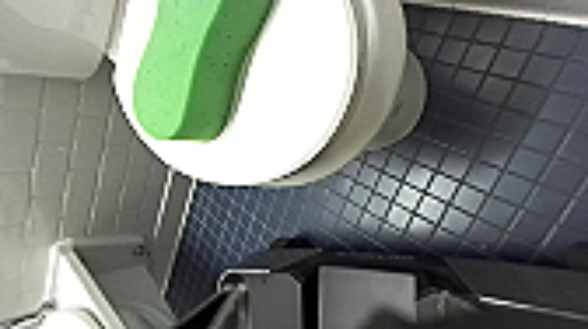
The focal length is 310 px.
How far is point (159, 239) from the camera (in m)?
1.175
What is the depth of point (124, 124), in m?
0.893
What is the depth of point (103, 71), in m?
0.796
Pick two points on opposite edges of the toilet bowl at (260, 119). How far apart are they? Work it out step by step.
Physical size: about 16.1 cm
Edges: (260, 36), (260, 183)
Size in the image = 183 - 36 = 147 px
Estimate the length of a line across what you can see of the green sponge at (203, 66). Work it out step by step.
Physical size: about 11.0 cm
Edges: (148, 49), (238, 77)
Size in the image = sqrt((238 - 148)^2 + (77 - 49)^2) = 94 px
